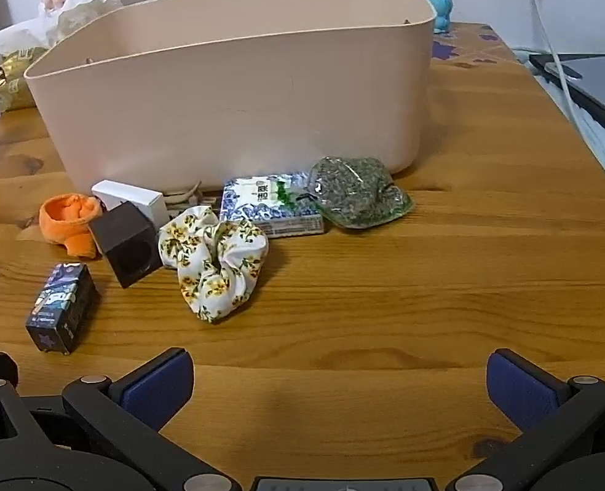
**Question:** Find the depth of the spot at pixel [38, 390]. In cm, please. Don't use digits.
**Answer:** twenty-two centimetres

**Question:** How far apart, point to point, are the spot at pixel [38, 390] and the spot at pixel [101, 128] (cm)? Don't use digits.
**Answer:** seventeen centimetres

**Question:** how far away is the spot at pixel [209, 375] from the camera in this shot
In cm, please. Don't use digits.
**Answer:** twenty-two centimetres

